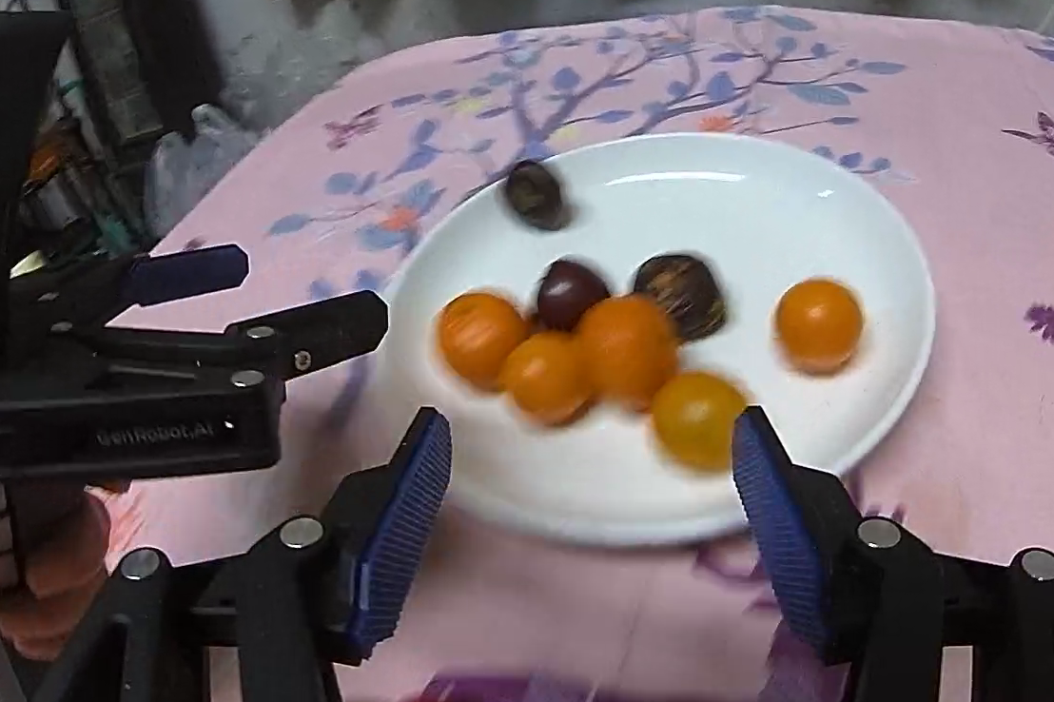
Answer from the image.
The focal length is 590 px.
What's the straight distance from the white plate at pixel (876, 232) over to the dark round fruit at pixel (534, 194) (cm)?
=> distance from the white plate at pixel (876, 232) to the dark round fruit at pixel (534, 194) is roughly 18.5 cm
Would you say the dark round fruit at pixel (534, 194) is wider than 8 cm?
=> No
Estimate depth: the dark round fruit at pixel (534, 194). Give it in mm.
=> From the lens, the dark round fruit at pixel (534, 194) is about 327 mm away.
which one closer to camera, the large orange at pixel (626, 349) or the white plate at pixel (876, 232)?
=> Of the large orange at pixel (626, 349) and the white plate at pixel (876, 232), the camera is closer to the large orange.
